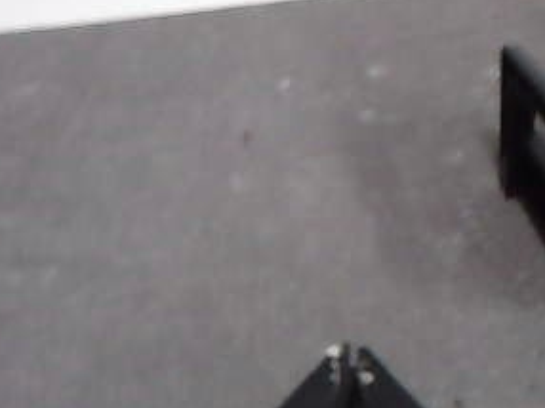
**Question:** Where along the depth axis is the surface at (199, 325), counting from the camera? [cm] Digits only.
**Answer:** 37.1

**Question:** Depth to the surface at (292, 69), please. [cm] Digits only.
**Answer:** 60.7

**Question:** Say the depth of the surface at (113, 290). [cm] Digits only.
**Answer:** 40.2

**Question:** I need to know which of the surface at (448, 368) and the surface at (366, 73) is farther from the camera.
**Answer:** surface at (366, 73)

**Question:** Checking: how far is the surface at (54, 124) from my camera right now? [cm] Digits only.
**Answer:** 57.4

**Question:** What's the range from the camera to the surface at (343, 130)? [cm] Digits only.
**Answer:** 51.4

